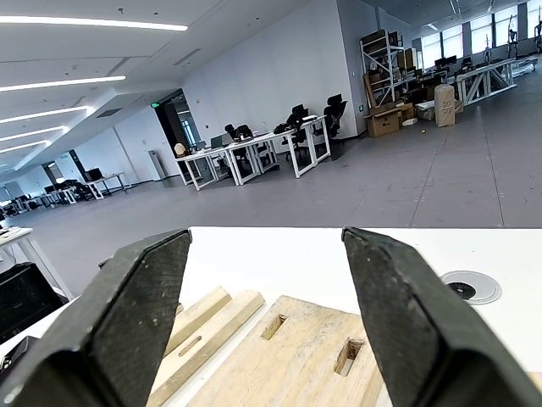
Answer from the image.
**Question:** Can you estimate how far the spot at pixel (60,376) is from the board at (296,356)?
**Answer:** Estimated: 23.1 cm.

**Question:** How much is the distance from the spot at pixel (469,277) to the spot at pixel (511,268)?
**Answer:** They're about 4.5 cm apart.

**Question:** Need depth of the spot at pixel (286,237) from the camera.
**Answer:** 55.1 cm from the camera.

